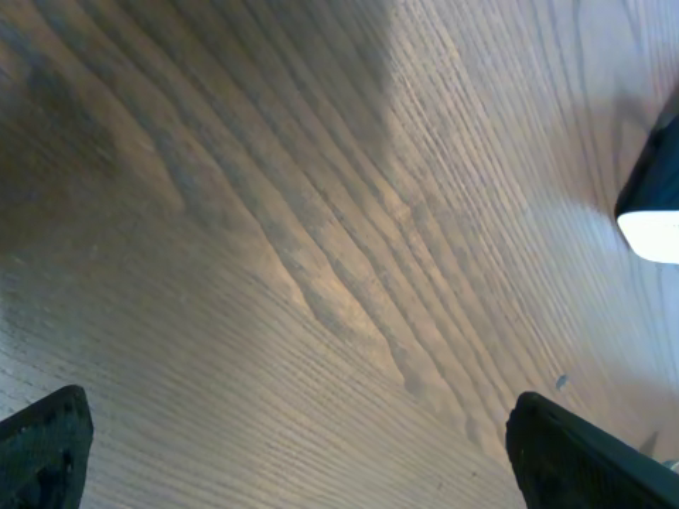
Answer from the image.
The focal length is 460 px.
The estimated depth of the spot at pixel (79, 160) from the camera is 5.2 in.
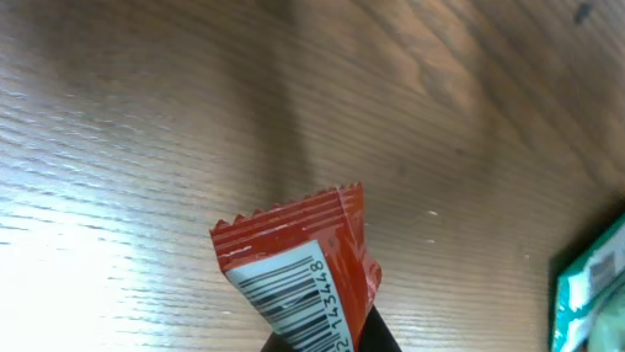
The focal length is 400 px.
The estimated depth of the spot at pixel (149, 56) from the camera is 5.0 in.
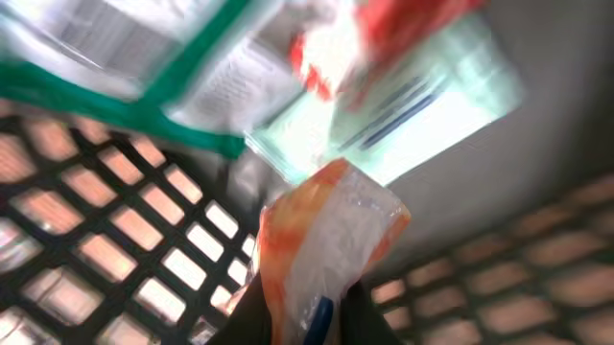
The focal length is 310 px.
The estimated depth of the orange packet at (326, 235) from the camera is 3.2 in.
